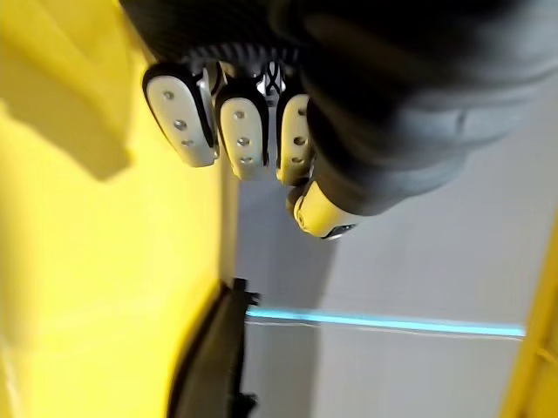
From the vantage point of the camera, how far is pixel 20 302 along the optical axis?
0.065 metres

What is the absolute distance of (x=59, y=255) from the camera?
0.078 meters

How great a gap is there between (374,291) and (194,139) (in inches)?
31.14

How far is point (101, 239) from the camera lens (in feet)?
0.318

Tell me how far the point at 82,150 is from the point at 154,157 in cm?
4.8

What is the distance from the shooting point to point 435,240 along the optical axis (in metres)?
0.742

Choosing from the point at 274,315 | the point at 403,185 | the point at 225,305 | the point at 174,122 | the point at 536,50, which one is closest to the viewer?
the point at 536,50

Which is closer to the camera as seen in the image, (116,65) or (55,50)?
(55,50)

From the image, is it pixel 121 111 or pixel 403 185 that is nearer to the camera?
pixel 403 185

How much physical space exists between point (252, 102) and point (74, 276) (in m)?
0.081

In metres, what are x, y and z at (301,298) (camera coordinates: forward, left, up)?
(0.801, -0.047, -0.249)

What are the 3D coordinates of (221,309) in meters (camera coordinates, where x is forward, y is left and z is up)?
(0.283, 0.069, -0.100)

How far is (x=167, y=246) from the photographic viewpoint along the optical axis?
0.158 m

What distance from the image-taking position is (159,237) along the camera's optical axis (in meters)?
0.147

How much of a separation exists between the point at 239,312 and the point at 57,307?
231 millimetres

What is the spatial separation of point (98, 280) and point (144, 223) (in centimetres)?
3.7

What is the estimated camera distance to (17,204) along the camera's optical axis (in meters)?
0.064

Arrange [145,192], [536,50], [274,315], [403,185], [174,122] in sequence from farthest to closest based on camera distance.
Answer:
1. [274,315]
2. [145,192]
3. [174,122]
4. [403,185]
5. [536,50]

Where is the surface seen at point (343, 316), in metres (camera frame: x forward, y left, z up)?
(0.806, -0.179, -0.306)

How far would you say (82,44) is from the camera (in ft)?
0.271

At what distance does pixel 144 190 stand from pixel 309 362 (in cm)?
87.5

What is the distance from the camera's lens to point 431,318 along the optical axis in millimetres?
794

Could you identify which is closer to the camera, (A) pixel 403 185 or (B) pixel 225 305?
(A) pixel 403 185
